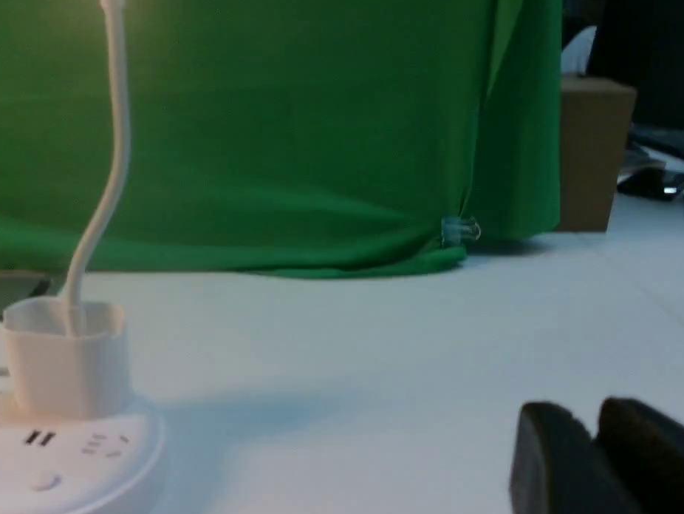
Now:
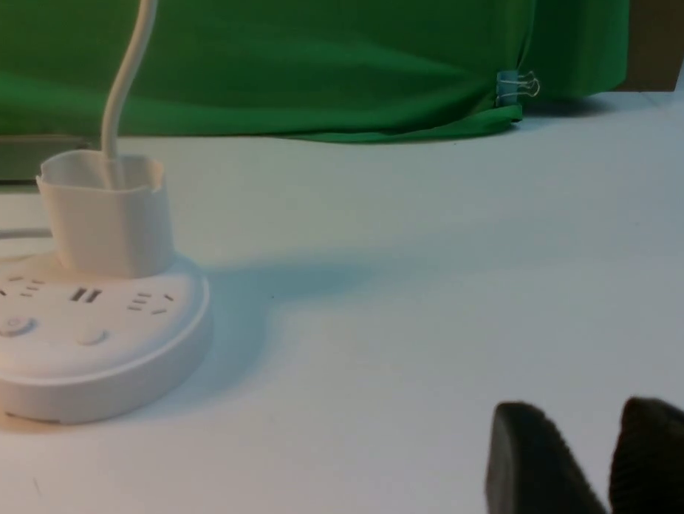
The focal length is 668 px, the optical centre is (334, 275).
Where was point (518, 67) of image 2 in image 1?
[460, 213]
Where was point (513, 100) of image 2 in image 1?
[457, 242]
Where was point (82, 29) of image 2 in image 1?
[53, 174]
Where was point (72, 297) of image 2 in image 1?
[26, 440]
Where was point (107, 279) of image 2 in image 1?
[63, 420]
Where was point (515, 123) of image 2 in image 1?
[460, 261]
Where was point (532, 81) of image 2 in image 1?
[474, 226]
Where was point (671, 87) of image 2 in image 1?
[603, 229]
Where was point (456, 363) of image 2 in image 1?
[407, 502]
